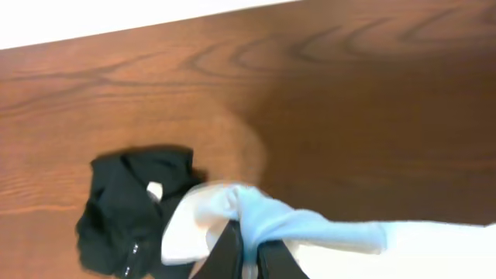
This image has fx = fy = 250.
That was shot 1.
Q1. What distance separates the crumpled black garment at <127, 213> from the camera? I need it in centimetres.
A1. ~41.3 cm

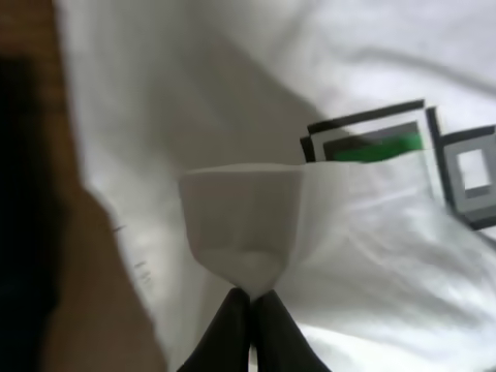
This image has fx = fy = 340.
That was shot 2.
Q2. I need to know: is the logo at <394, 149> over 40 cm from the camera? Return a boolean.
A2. false

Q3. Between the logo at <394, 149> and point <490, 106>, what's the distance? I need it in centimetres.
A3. ~6.4 cm

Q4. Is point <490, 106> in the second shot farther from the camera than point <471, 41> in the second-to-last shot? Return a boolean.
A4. false

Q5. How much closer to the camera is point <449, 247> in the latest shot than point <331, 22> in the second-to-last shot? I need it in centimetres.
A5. 26.9 cm

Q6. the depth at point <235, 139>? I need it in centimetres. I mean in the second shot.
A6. ~18.4 cm

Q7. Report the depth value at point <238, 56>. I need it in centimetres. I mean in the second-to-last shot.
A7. ~47.1 cm

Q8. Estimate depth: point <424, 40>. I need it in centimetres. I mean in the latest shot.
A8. ~19.4 cm

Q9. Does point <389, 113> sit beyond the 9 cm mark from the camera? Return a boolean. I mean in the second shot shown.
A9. true

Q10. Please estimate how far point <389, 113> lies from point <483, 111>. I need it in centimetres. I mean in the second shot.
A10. ~5.8 cm

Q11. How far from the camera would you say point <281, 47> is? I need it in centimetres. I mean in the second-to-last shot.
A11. ~46.3 cm

